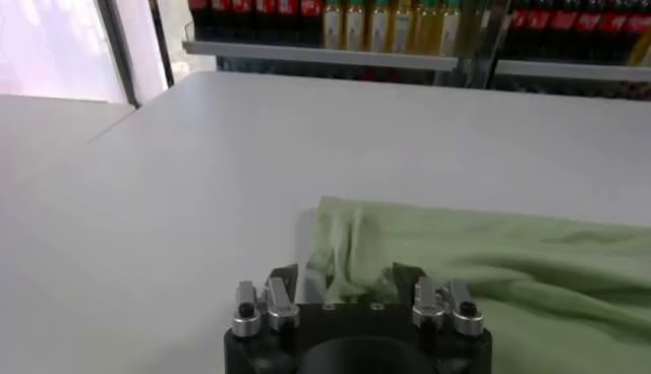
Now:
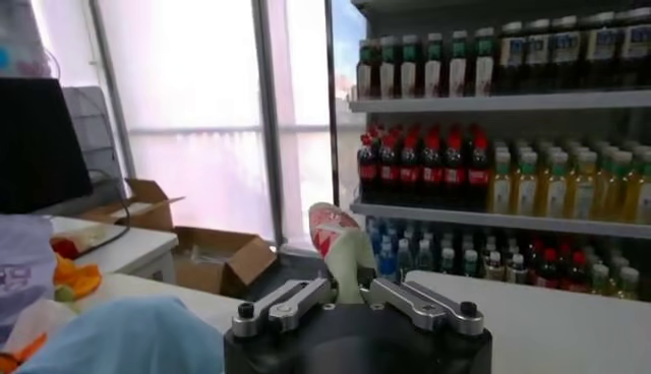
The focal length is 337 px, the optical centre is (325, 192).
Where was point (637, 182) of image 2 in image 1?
[442, 15]
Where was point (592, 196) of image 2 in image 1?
[408, 29]
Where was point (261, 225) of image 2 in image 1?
[109, 88]
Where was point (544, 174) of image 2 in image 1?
[370, 6]
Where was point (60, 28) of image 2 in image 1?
out of view
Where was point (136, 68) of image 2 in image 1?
out of view
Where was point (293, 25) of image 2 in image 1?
out of view
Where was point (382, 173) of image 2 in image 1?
[213, 2]
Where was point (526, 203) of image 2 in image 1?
[354, 37]
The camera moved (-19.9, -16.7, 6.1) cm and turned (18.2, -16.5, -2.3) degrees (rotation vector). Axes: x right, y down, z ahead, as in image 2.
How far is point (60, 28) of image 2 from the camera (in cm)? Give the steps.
Same point in image 1: out of view, so can't triangulate
Estimated depth ≈ 224.7 cm
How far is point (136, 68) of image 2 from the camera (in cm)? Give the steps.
Same point in image 1: out of view, so can't triangulate
Estimated depth ≈ 217.6 cm
